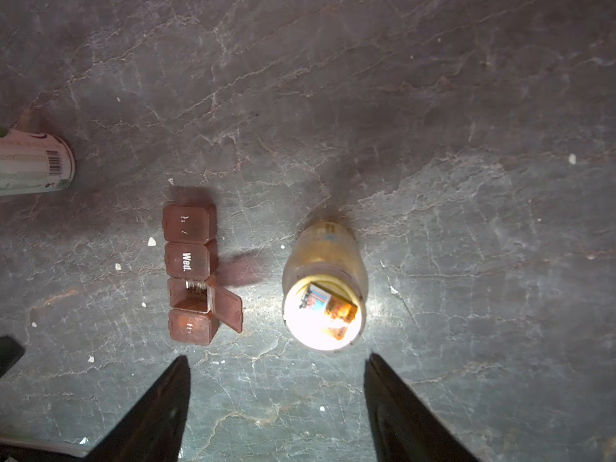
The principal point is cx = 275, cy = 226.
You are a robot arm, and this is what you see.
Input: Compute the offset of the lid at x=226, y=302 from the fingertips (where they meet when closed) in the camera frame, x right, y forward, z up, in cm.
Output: (-3.7, 11.1, -0.7)
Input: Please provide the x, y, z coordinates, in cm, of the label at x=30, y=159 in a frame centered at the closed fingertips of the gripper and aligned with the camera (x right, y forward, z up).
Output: (-19.4, 11.4, 9.9)
